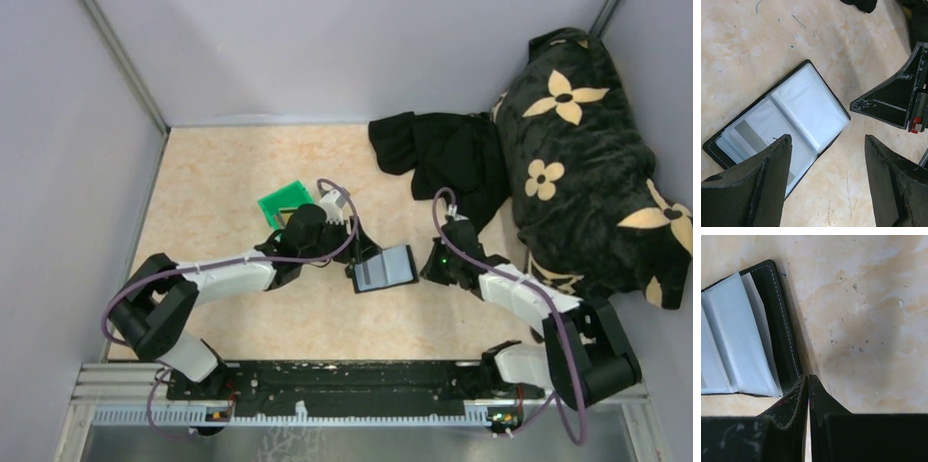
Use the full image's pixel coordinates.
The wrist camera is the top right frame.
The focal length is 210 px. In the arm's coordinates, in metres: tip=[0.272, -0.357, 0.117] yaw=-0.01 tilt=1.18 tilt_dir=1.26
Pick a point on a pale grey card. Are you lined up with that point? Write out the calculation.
Pale grey card: pixel (751, 130)
Where the gripper would land if lowered straight down: (774, 145)
Error right in the picture ≈ -0.031 m
Error up in the picture ≈ 0.014 m
Picture right, in the arm's axes = (cos(yaw), sin(yaw)) = (cos(-0.01), sin(-0.01)) = (1.000, -0.010)
Picture up, in the arm's axes = (-sin(yaw), cos(yaw)) = (0.010, 1.000)
Move = error right × picture right + error up × picture up = -0.031 × (1.000, -0.010) + 0.014 × (0.010, 1.000) = (-0.031, 0.014) m
New position = tip + move = (0.272, -0.357) + (-0.031, 0.014) = (0.241, -0.343) m
Distance to move = √((-0.031)² + 0.014²) = 0.034 m
Lined up (within 0.02 m)? 0.034 ≥ 0.02, so no
